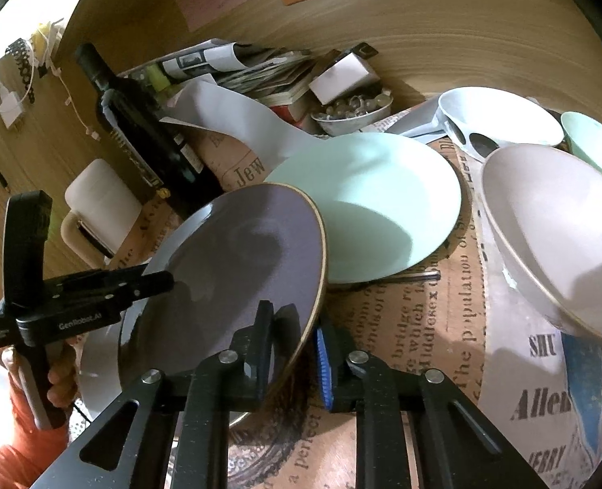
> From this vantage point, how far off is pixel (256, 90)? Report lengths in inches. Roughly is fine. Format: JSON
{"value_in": 10}
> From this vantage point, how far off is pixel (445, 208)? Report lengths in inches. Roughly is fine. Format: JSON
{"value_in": 6}
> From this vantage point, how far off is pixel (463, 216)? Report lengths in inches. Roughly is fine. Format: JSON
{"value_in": 6}
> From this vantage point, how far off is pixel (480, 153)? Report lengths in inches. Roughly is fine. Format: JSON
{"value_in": 7}
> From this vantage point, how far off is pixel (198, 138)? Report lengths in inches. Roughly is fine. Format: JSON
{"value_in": 11}
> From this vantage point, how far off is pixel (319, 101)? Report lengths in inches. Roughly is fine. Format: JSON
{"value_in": 11}
